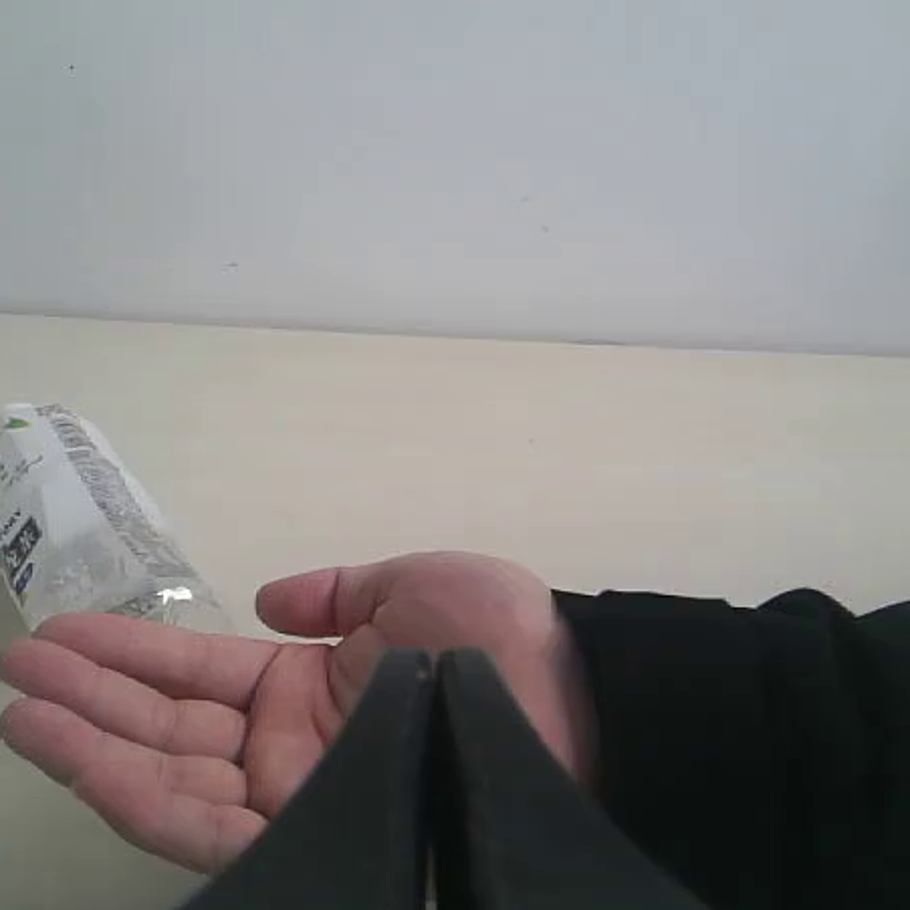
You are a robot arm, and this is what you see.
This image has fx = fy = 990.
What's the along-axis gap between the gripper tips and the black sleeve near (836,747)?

8.3 cm

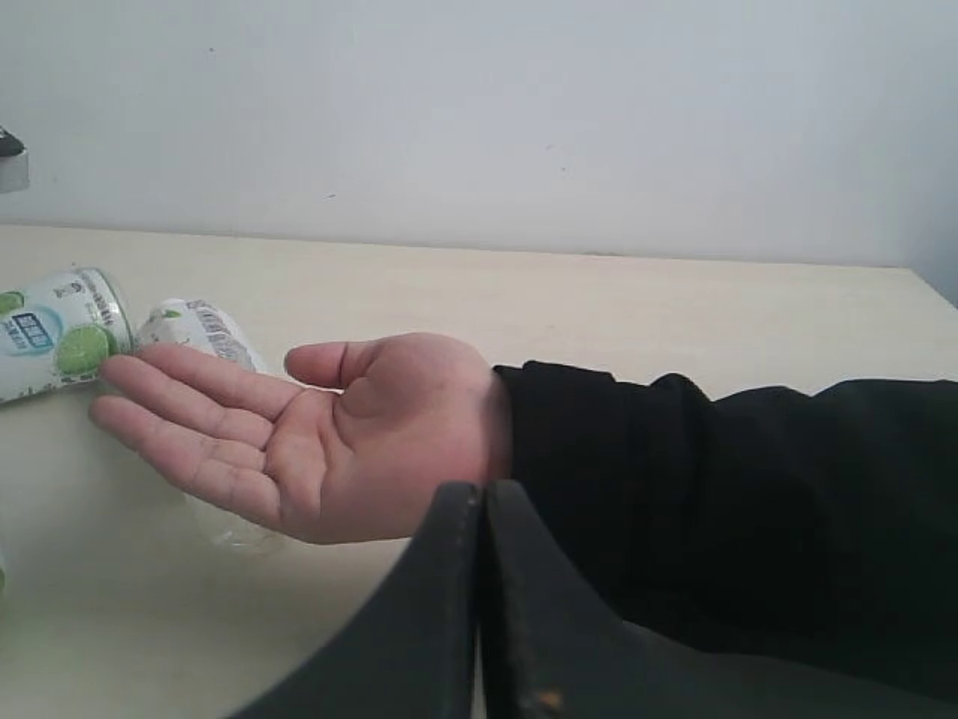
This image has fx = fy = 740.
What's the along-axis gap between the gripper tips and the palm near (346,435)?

13.9 cm

